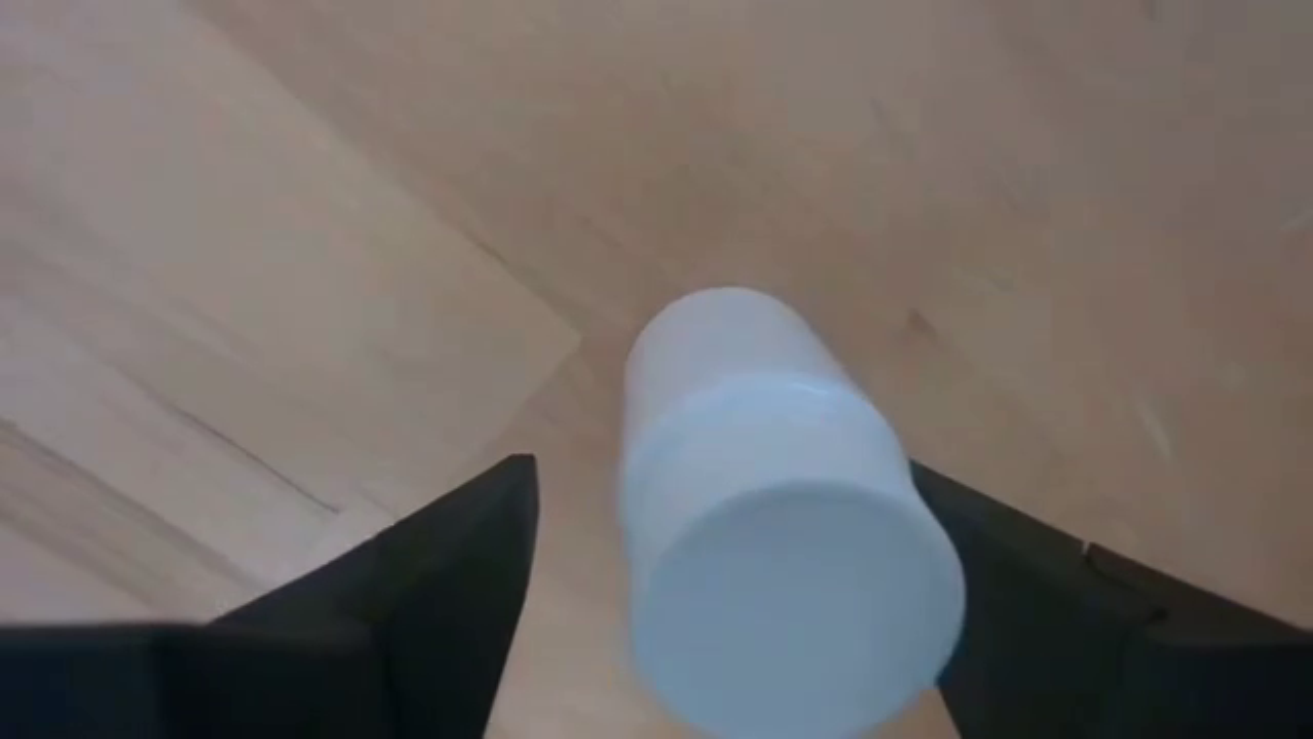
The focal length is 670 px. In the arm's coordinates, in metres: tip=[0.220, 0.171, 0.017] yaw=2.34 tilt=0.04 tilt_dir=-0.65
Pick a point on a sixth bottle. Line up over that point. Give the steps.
Sixth bottle: at (780, 536)
Where the gripper would land: (718, 479)
Offset right in the picture ≈ 0.003 m
Offset up in the picture ≈ 0.015 m (measured parallel to the ground, though from here the point appears below the landing spot)
Picture right, in the arm's axes = (cos(yaw), sin(yaw)) = (cos(2.34), sin(2.34)) = (-0.696, 0.718)
Picture up, in the arm's axes = (-sin(yaw), cos(yaw)) = (-0.718, -0.696)
Move = offset right × picture right + offset up × picture up = 0.003 × (-0.696, 0.718) + 0.015 × (-0.718, -0.696) = (-0.013, -0.008) m
Target = tip + move = (0.220, 0.171) + (-0.013, -0.008) = (0.207, 0.163) m
Distance to move = √((-0.013)² + (-0.008)²) = 0.015 m
Lined up before the move (within 0.02 m)? 0.015 < 0.02, so yes
